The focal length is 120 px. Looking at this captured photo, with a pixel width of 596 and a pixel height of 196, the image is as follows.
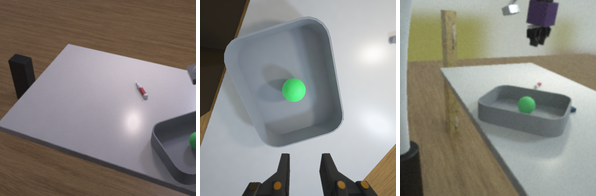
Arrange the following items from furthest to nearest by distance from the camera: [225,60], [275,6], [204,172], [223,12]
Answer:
[223,12] > [204,172] > [275,6] > [225,60]

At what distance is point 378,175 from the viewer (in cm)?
161.5

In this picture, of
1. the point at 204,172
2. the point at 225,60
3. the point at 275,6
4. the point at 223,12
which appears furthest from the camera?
the point at 223,12

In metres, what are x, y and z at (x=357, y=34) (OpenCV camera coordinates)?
(0.145, -0.154, 0.283)

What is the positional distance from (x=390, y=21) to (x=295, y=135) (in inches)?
14.70

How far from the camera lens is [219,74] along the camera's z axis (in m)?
0.992

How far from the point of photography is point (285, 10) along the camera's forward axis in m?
0.256

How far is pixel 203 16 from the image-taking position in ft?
1.924

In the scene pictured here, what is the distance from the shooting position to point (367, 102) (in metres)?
0.344

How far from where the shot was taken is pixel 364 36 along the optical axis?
28.4 cm

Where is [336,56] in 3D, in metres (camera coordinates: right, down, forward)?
(0.098, -0.106, 0.295)

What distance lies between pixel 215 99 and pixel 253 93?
104.6cm

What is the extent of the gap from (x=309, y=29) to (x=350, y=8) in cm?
10.5

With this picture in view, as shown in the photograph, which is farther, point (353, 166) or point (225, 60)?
point (353, 166)

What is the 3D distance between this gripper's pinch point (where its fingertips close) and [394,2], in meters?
0.388

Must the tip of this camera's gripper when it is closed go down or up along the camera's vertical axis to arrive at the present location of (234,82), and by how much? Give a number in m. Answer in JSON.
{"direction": "up", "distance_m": 0.090}

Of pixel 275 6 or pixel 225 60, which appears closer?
pixel 225 60

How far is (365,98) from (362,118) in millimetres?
66

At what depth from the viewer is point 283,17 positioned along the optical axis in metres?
0.260

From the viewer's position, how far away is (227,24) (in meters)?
0.792

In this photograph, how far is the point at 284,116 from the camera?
1.100ft

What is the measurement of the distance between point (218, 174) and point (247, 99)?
31.2cm

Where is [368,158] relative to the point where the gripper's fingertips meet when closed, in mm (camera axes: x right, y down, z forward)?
(246, 159, 313)

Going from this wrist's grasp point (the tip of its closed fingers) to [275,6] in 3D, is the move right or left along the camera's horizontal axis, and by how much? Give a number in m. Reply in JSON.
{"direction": "left", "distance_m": 0.056}

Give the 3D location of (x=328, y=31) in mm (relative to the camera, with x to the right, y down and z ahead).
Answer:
(59, -129, 225)

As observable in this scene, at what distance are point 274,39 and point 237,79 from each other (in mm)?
125

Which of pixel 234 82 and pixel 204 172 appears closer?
pixel 234 82
